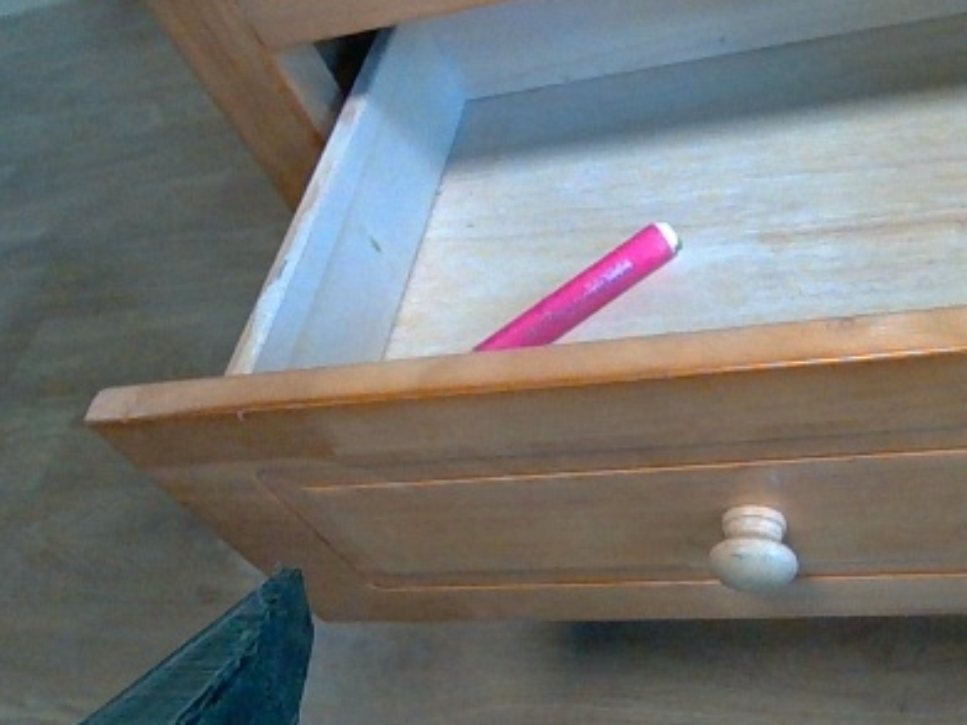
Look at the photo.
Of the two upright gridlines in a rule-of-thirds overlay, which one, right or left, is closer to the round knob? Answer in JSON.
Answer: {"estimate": "right"}
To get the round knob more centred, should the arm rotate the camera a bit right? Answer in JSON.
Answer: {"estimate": "yes"}
